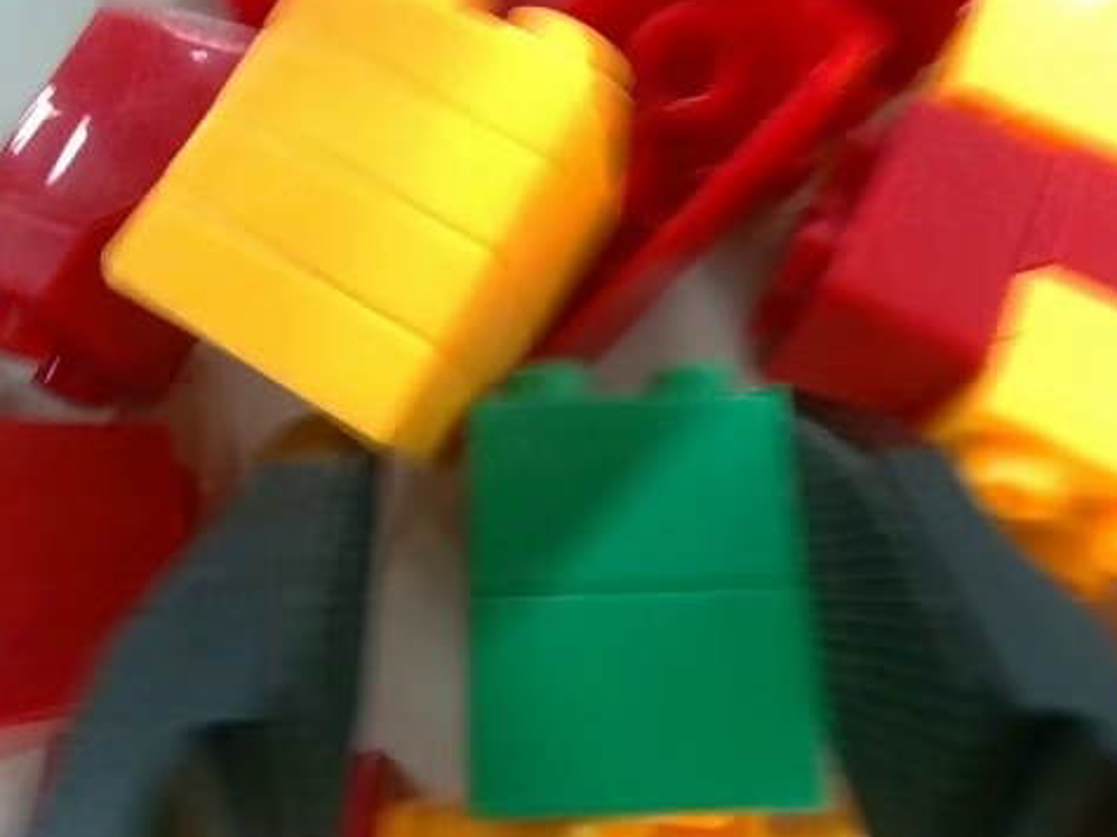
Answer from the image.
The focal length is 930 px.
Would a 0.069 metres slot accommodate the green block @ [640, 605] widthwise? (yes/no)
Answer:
Yes.
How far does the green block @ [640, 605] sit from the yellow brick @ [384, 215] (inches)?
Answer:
Around 1.6 inches.
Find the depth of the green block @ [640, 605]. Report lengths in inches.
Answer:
Maybe 3.3 inches.
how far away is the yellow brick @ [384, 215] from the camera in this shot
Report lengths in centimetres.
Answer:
It's about 8.2 centimetres away.
